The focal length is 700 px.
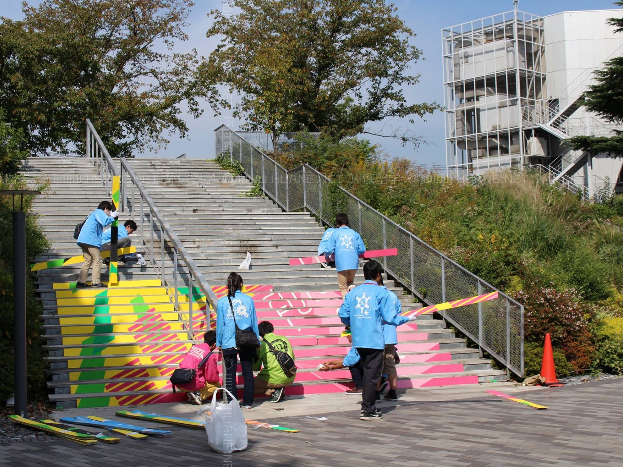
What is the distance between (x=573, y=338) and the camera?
1139 centimetres

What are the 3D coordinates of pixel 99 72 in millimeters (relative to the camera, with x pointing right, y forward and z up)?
(-8328, 27587, 6303)

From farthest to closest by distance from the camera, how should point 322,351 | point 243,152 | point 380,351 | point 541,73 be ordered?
point 541,73 → point 243,152 → point 322,351 → point 380,351

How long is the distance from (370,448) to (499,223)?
11.7 meters

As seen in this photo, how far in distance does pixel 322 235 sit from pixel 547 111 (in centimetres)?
2827

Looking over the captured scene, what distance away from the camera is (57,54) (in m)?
24.9

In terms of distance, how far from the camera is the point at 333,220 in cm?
1603

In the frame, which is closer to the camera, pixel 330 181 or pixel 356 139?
pixel 330 181

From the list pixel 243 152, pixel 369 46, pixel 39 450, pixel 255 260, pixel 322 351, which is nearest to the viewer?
pixel 39 450

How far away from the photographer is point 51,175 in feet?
62.2

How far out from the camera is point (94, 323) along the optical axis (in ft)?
34.7

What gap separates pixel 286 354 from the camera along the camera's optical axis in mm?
8789

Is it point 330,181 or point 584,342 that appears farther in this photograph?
point 330,181

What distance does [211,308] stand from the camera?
987 centimetres

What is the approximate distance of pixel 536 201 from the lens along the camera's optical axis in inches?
714

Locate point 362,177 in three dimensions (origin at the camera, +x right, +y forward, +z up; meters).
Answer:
(1.31, 18.00, 1.42)

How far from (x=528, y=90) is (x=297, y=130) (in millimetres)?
20310

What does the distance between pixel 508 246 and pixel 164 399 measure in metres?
9.22

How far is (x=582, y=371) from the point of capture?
1134 centimetres

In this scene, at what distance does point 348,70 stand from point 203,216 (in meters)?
12.9

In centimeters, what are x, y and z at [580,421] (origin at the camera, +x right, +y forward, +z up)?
(288, 753, -201)

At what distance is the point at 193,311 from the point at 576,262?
8250 millimetres

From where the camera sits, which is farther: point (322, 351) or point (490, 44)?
point (490, 44)
